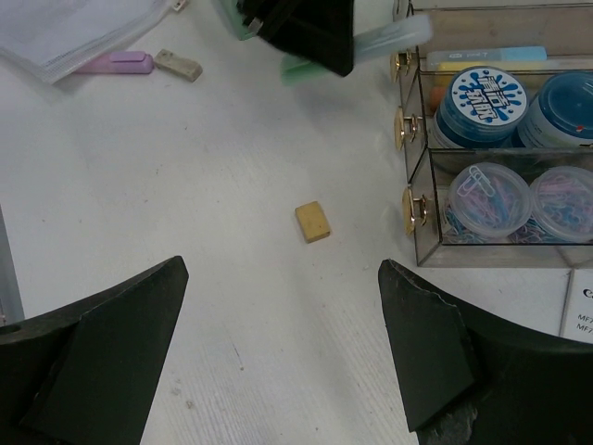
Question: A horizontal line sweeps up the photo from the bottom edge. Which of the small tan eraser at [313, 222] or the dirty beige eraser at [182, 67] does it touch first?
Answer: the small tan eraser

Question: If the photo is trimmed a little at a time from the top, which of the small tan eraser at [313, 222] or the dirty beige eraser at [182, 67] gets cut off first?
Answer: the dirty beige eraser

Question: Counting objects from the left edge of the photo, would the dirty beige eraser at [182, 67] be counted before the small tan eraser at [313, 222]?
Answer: yes

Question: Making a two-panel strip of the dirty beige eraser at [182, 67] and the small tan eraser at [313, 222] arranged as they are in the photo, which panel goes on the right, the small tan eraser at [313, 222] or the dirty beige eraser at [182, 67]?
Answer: the small tan eraser

